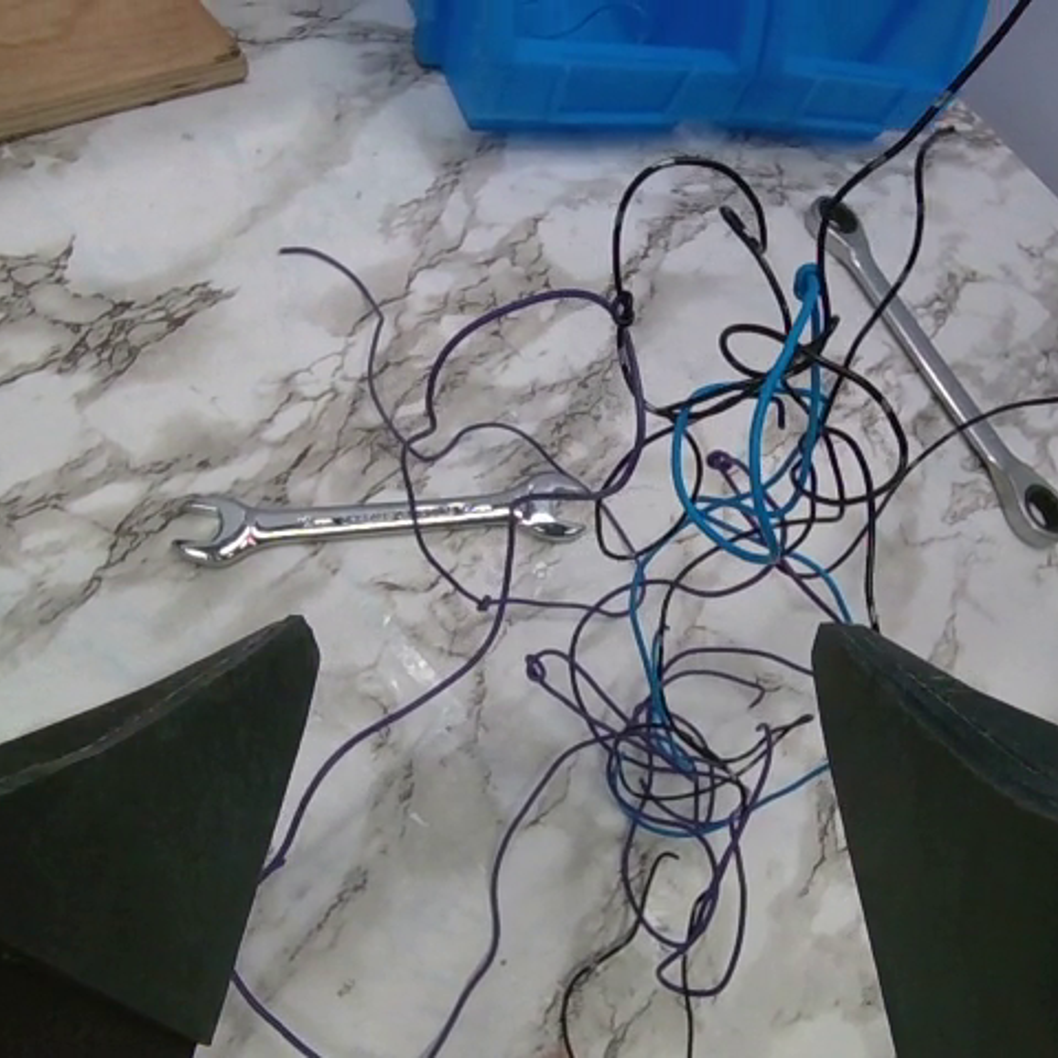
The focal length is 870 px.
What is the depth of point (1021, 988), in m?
0.08
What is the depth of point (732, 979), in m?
0.29
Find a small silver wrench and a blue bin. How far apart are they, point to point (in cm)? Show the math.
Small silver wrench: at (527, 505), depth ~ 33.9 cm
Blue bin: at (807, 67), depth ~ 46.1 cm
Offset in the image plane ~ 27.8 cm
Depth offset = 46.1 - 33.9 = 12.2 cm
Distance = sqrt(offset in the image plane**2 + depth offset**2) = sqrt(27.8**2 + 12.2**2) = 30.4 cm
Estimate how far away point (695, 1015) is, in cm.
28.3
